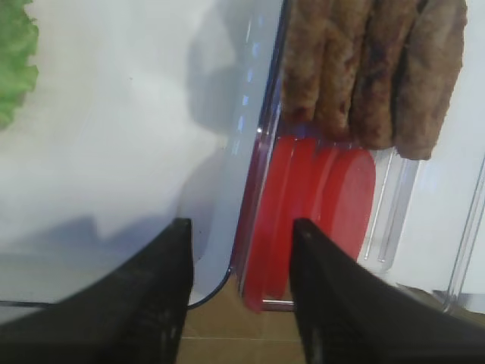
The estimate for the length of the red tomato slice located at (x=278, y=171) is 7.7 cm.
